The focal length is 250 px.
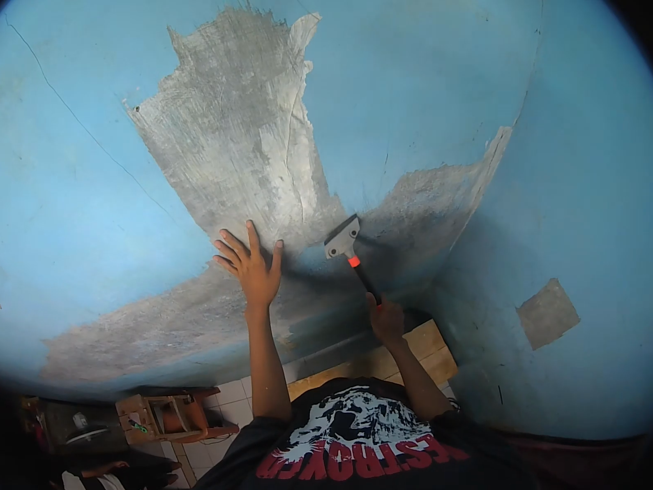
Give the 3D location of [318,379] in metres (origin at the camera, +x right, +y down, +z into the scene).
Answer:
(-0.037, 0.822, 1.395)

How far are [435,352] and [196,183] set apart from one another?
63.32 inches

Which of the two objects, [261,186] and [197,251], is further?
[197,251]

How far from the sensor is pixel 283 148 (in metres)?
0.341

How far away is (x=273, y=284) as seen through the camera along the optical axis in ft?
1.595

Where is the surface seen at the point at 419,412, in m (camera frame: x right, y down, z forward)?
(0.197, 0.334, 0.403)

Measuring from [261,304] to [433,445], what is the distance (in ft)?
1.266

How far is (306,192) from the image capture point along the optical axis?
17.31 inches

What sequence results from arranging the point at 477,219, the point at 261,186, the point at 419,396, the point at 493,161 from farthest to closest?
the point at 477,219 > the point at 493,161 > the point at 419,396 > the point at 261,186

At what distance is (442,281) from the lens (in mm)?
1313

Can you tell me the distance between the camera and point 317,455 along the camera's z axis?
23.3 cm

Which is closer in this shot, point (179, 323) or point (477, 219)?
point (179, 323)

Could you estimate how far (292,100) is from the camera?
0.283m

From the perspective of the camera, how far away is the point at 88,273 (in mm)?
316

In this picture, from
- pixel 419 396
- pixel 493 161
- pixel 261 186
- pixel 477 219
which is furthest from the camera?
pixel 477 219

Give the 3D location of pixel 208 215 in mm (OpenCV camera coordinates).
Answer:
(-191, -49, 381)

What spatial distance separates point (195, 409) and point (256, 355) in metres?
1.588

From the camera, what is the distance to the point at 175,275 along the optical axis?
46.1 cm

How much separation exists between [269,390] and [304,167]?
39.8 cm

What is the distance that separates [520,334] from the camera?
79.0 cm

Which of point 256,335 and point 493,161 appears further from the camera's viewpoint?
point 493,161

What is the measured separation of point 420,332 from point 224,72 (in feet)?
5.436

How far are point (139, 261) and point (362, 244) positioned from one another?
55.0 centimetres
